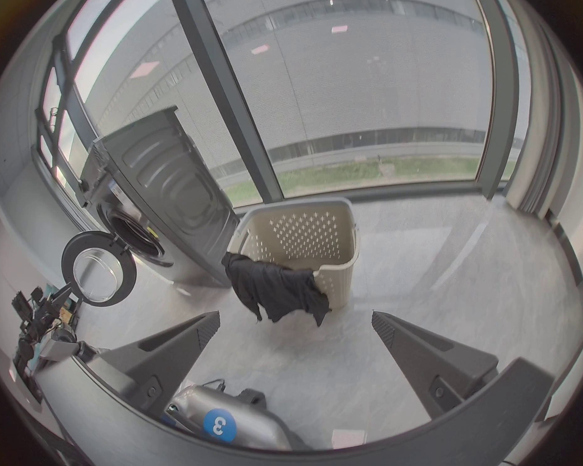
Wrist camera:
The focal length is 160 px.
**Question:** When you look at this picture and think about how far things are from the camera, which would you say is nearer, the spot at (160, 156) or the spot at (434, 237)? Reply in plain English.
**Answer:** When the spot at (160, 156) and the spot at (434, 237) are compared by distance to the camera, the closer is the spot at (160, 156).

**Question:** Find the distance between the spot at (321, 251) and the camera. Reply in plain English.
**Answer:** The camera's distance to the spot at (321, 251) comes out to 72.1 cm.

**Question:** distance from the spot at (160, 297) to the spot at (161, 291)? Reply in plain English.
**Answer:** The spot at (160, 297) and the spot at (161, 291) sit about 4.6 cm from each other.

**Question:** Of the spot at (235, 375) and the spot at (160, 297), which lies nearer to the camera? Reply in plain English.
**Answer:** Comparing the spot at (235, 375) and the spot at (160, 297), the smaller distance from the camera belongs to the spot at (235, 375).

**Question:** which of the spot at (290, 290) and the spot at (161, 291) does the camera see from farther away
Reply in plain English.
**Answer:** Depth comparison of the spot at (290, 290) and the spot at (161, 291): the farther is the spot at (161, 291).

